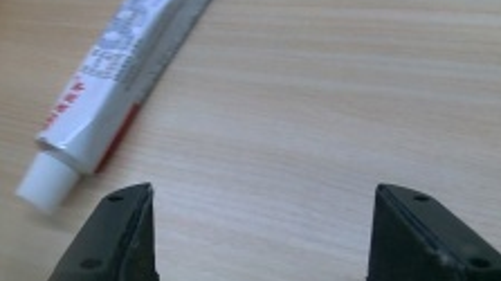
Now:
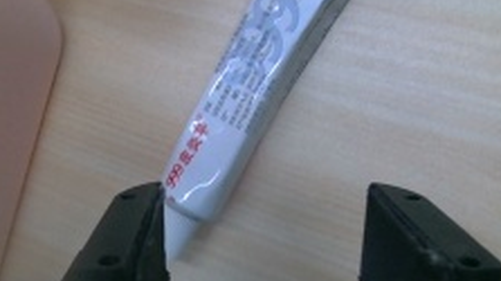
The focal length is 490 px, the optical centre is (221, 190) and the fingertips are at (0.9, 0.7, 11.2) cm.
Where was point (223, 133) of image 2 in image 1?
[96, 85]
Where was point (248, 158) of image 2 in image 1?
[123, 120]
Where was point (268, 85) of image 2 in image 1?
[135, 43]
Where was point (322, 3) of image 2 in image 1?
out of view
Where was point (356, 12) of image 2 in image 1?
[219, 7]
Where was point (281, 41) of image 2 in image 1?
[147, 13]
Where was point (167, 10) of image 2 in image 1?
[67, 25]
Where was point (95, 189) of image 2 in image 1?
out of view
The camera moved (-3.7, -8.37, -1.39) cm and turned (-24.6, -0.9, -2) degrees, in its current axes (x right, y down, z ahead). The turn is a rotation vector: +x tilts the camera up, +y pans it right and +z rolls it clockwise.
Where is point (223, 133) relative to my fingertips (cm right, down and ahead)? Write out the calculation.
Match in image 1: (96, 85)
Lens distortion: small
Corrected for the turn = (96, 85) rotated by (24.6, 0.9, 2) degrees = (86, -180)
Disparity in y = -180 - 133 = -313 px
Pixels from centre = -180 - 190 = -370 px
Depth = (focal length · move down - pixels from centre · move ahead) / disparity = (490 · (-8.37) - (-370) · (-1.39)) / (-313) = (-4101.3 - 514.3) / (-313) = -4615.6 / (-313) = 14.7 cm
Right of the camera = (x - centre x) · depth / focal length = (223 - 221) · 14.7 / 490 = 0.1 cm
Down from the camera = (y - centre y) · depth / focal length = (133 - 190) · 14.7 / 490 = -1.7 cm
From the fingertips = (right, down, depth) - fingertips = (0.1, -1.7, 14.7) - (0.9, 0.7, 11.2) = (-0.8, -2.4, 3.5) cm
Would closing now pinch that exact spot? no
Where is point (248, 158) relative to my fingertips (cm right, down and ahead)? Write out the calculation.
Match in image 1: (123, 120)
Lens distortion: small
Corrected for the turn = (123, 120) rotated by (24.6, 0.9, 2) degrees = (121, -128)
Disparity in y = -128 - 158 = -286 px
Pixels from centre = -128 - 190 = -318 px
Depth = (focal length · move down - pixels from centre · move ahead) / disparity = (490 · (-8.37) - (-318) · (-1.39)) / (-286) = (-4101.3 - 442.02) / (-286) = -4543.32 / (-286) = 15.9 cm
Right of the camera = (x - centre x) · depth / focal length = (248 - 221) · 15.9 / 490 = 0.9 cm
Down from the camera = (y - centre y) · depth / focal length = (158 - 190) · 15.9 / 490 = -1.0 cm
From the fingertips = (right, down, depth) - fingertips = (0.9, -1.0, 15.9) - (0.9, 0.7, 11.2) = (0.0, -1.7, 4.7) cm
Would closing now pinch that exact spot? no
